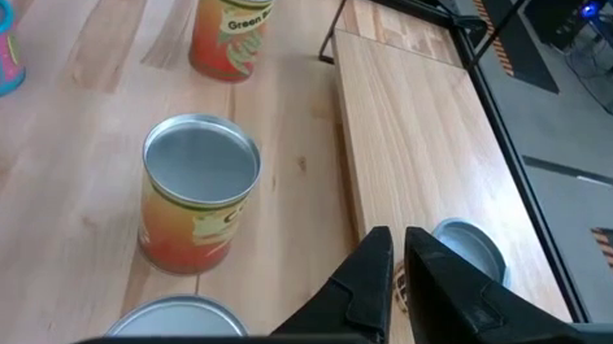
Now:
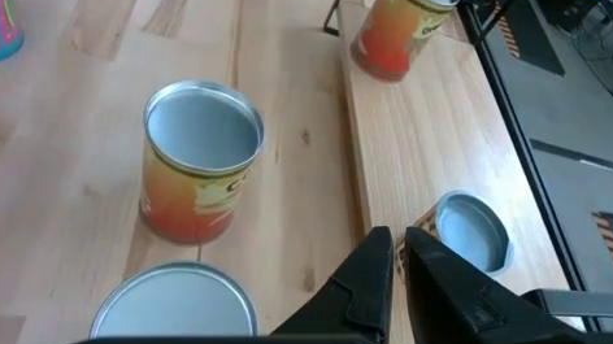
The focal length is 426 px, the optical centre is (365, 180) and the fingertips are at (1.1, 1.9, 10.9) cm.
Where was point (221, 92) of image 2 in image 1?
[218, 125]
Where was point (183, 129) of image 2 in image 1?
[181, 162]
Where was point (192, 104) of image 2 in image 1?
[190, 137]
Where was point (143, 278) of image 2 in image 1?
[142, 312]
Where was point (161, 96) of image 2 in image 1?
[160, 130]
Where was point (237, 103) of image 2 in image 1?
[233, 135]
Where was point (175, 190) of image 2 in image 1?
[174, 222]
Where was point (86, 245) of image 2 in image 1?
[84, 278]
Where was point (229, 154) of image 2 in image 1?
[226, 186]
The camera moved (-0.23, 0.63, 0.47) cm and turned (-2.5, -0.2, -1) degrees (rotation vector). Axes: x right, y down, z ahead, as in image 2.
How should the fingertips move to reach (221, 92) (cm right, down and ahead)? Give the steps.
Match in image 1: (218, 125)
Lens distortion: small
With the camera's turn undone = (218, 125) rotated by (2.5, 0.2, 1) degrees = (220, 103)
Parallax in y = 103 - 92 = 11 px
Pixels from centre = 103 - 180 = -77 px
Depth = (focal length * move down - pixels from centre * move ahead) / parallax = (426 * 0.63 - (-77) * 0.47) / 11 = (268.38 - (-36.19)) / 11 = 304.57 / 11 = 27.7 cm
Right of the camera = (x - centre x) * depth / focal length = (221 - 365) * 27.7 / 426 = -9.4 cm
Down from the camera = (y - centre y) * depth / focal length = (92 - 180) * 27.7 / 426 = -5.7 cm
From the fingertips = (right, down, depth) - fingertips = (-9.4, -5.7, 27.7) - (1.1, 1.9, 10.9) = (-10.5, -7.6, 16.8) cm
Between the fingers? no
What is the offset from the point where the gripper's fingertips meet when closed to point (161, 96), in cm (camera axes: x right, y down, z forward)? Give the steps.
Match in image 1: (160, 130)
Lens distortion: small
With the camera's turn undone = (160, 130) rotated by (2.5, 0.2, 1) degrees = (162, 108)
Parallax in y = 108 - 96 = 12 px
Pixels from centre = 108 - 180 = -72 px
Depth = (focal length * move down - pixels from centre * move ahead) / parallax = (426 * 0.63 - (-72) * 0.47) / 12 = (268.38 - (-33.84)) / 12 = 302.22 / 12 = 25.2 cm
Right of the camera = (x - centre x) * depth / focal length = (161 - 365) * 25.2 / 426 = -12.1 cm
Down from the camera = (y - centre y) * depth / focal length = (96 - 180) * 25.2 / 426 = -5.0 cm
From the fingertips = (right, down, depth) - fingertips = (-12.1, -5.0, 25.2) - (1.1, 1.9, 10.9) = (-13.2, -6.9, 14.3) cm
Between the fingers? no
